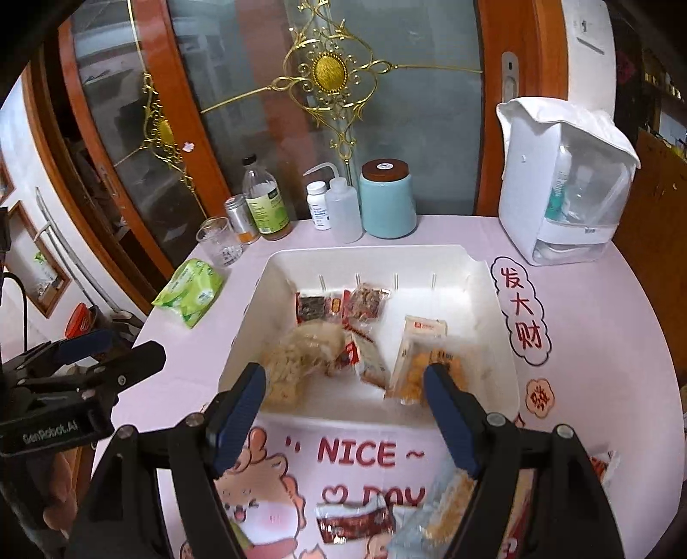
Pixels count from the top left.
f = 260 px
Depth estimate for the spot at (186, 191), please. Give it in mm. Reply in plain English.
The range from the camera to the spot at (186, 191) is 628 mm.
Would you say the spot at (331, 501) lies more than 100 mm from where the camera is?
yes
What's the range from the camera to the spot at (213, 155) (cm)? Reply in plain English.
The camera is separated from the spot at (213, 155) by 49.6 cm.
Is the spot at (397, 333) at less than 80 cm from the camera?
yes
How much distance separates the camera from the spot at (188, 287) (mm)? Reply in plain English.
The range from the camera to the spot at (188, 287) is 451 mm.
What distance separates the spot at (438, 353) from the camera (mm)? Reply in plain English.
In camera coordinates, the spot at (438, 353) has a depth of 281 mm.
